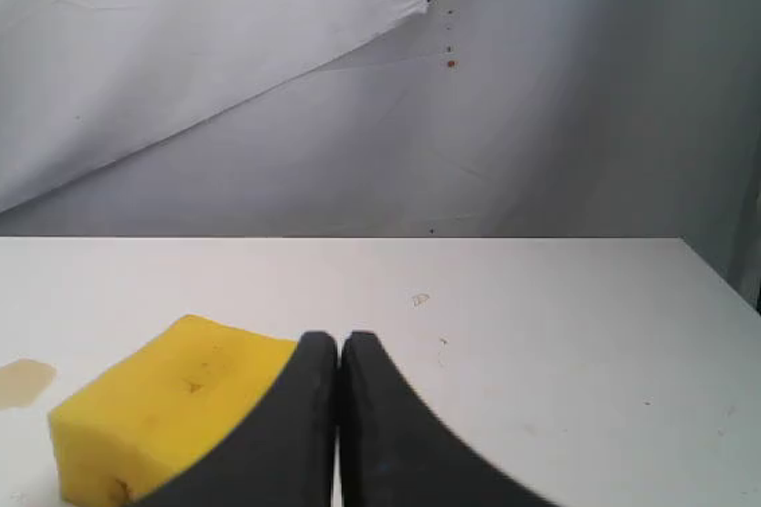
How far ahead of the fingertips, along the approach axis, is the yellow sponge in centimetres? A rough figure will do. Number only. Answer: 20
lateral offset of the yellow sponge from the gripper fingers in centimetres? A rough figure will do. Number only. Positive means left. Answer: 9
